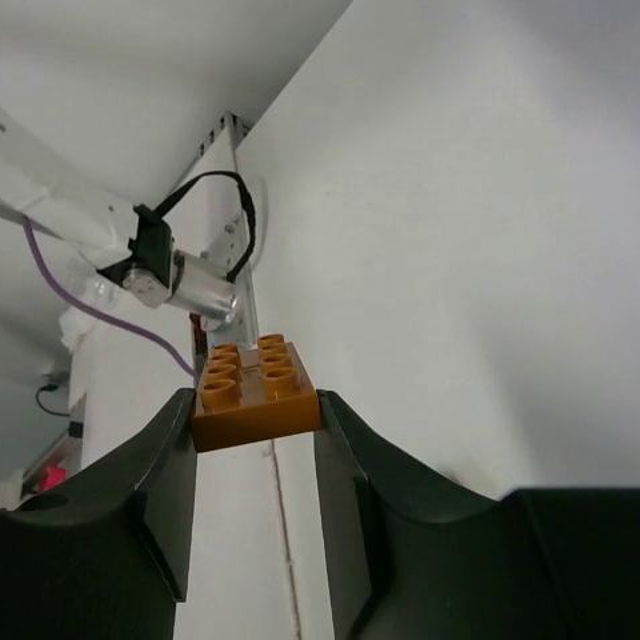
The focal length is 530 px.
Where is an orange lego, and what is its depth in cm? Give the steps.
Position in the image: (255, 394)
Opposite edges: (196, 401), (309, 380)
Size in pixels = sqrt((309 - 196)^2 + (401 - 380)^2) = 115 px
Real size ≈ 3.1 cm
Depth = focal length * real size / size in pixels = 530 * 3.1 / 115 = 14.3 cm
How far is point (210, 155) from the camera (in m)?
0.814
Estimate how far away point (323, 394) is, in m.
0.138
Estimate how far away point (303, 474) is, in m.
0.466
